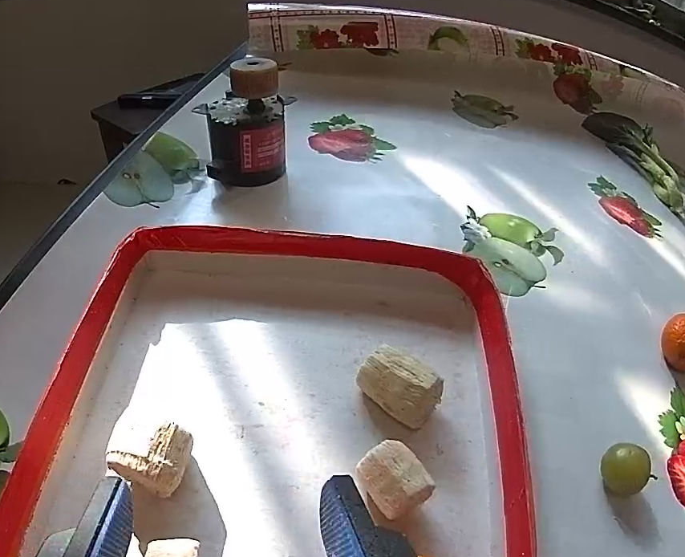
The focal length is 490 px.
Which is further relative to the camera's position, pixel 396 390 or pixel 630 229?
pixel 630 229

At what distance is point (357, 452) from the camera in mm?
210

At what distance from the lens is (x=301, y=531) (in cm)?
18.0

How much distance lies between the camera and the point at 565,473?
8.49 inches

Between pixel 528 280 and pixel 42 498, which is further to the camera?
pixel 528 280

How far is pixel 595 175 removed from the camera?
0.45 m

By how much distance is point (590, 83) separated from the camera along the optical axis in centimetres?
57.2

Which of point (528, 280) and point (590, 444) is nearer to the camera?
point (590, 444)

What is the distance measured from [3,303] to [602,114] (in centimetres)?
64.7

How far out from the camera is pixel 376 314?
0.898ft

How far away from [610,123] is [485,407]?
46.6 centimetres

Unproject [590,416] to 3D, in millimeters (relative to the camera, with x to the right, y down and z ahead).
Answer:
(141, 67, 242)

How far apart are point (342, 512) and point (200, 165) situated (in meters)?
0.33

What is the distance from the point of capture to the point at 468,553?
181mm

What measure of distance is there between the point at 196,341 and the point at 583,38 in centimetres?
135.4

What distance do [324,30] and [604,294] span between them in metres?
0.38

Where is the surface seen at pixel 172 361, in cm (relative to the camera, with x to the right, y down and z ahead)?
(-8.5, 4.1, 23.5)

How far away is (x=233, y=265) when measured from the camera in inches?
11.02

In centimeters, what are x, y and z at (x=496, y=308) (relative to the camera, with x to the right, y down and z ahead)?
(8.1, 1.3, 25.2)

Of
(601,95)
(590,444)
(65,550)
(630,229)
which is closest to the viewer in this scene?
(65,550)

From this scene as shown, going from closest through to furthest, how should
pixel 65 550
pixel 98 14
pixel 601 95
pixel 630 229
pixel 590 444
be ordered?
pixel 65 550 → pixel 590 444 → pixel 630 229 → pixel 601 95 → pixel 98 14

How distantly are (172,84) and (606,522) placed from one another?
1.38 meters

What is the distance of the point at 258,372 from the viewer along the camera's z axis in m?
0.24
